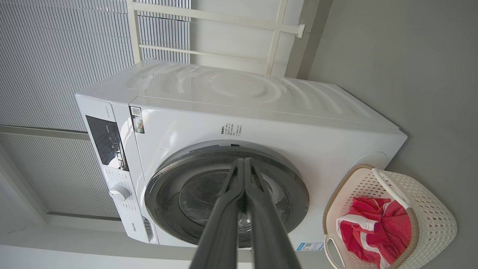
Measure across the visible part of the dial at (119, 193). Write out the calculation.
Actual span ≈ 5.6 cm
Endpoints: (112, 186), (126, 199)
Span in the image = sqrt((126 - 112)^2 + (199 - 186)^2) = 19 px
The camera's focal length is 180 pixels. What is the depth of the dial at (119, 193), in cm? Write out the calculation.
Depth = focal length * actual span / span in the image = 180 * 5.6 / 19 = 53.1 cm
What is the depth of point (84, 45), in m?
1.237
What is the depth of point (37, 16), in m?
1.117
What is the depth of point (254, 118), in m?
0.439
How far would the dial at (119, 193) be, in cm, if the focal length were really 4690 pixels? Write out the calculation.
Depth = focal length * actual span / span in the image = 4690 * 5.6 / 19 = 1382.3 cm
